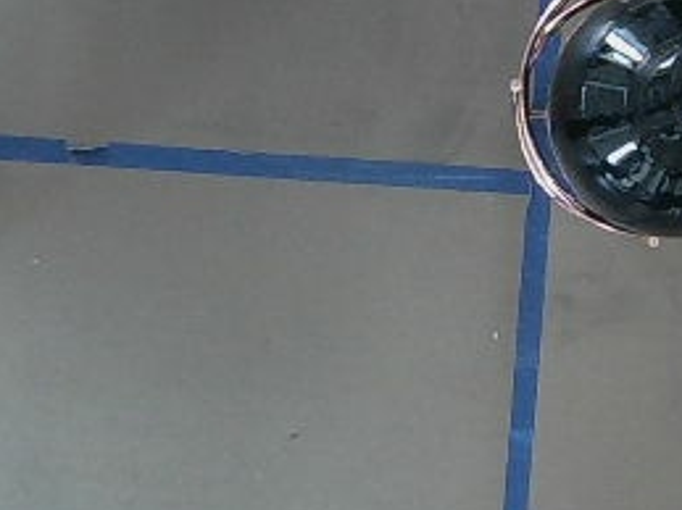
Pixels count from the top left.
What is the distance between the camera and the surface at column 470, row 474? ~0.495 m
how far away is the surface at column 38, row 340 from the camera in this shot ~0.518 m
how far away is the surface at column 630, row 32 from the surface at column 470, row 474 ~0.238 m
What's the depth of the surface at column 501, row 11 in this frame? ~0.480 m
